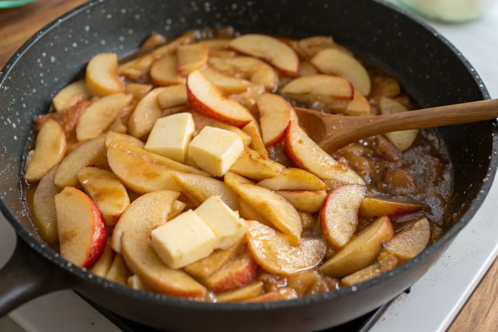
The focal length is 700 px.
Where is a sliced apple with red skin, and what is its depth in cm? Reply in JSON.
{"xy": [156, 266], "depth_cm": 38.3}
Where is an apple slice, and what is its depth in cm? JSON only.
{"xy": [145, 169], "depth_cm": 44.3}
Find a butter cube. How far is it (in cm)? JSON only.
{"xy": [183, 240], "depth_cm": 37.8}
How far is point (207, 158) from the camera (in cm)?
44.1
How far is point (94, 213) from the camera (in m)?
0.411
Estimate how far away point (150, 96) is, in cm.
51.3
